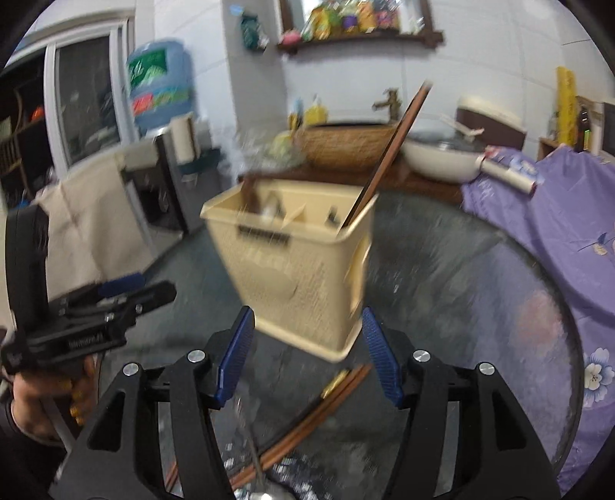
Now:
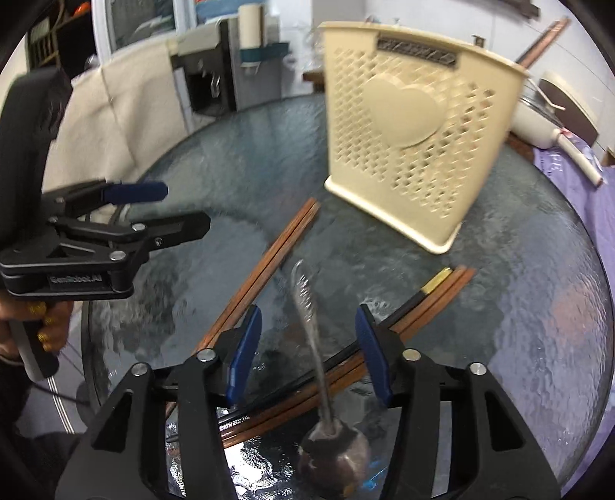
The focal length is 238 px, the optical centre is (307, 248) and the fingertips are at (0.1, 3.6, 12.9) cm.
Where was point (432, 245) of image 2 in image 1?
[331, 355]
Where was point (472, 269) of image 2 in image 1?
[369, 365]
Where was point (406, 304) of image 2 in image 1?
[308, 407]
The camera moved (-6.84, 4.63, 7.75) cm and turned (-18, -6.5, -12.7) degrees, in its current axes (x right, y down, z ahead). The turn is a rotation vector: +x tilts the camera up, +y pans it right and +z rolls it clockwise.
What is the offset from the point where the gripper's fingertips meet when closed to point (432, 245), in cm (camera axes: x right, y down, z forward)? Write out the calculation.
Same point in image 1: (331, 355)
Lens distortion: too large to triangulate
Depth by eye ~ 17.7 cm
Right of the camera ~ 10.3 cm
Down from the camera ~ -0.3 cm
From the fingertips = (right, down, depth) - fingertips = (10.3, -0.3, 17.7) - (0.1, 3.6, 12.9) = (10.2, -3.9, 4.8) cm
Would the fingertips close on that exact spot? no
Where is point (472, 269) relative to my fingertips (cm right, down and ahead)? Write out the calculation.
Same point in image 1: (369, 365)
Lens distortion: too large to triangulate
Depth by eye ~ 15.9 cm
Right of the camera ~ 13.5 cm
Down from the camera ~ 1.7 cm
From the fingertips = (right, down, depth) - fingertips = (13.5, 1.7, 15.9) - (0.1, 3.6, 12.9) = (13.4, -1.9, 3.0) cm
Would the fingertips close on that exact spot? no
